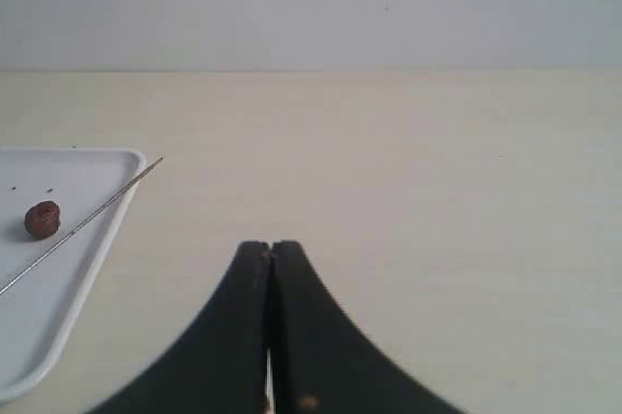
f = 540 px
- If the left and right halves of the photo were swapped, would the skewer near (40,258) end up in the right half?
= yes
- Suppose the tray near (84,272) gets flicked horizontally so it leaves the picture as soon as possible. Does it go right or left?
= left
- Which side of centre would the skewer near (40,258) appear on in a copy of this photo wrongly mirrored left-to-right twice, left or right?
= left
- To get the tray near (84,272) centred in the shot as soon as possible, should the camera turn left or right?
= left
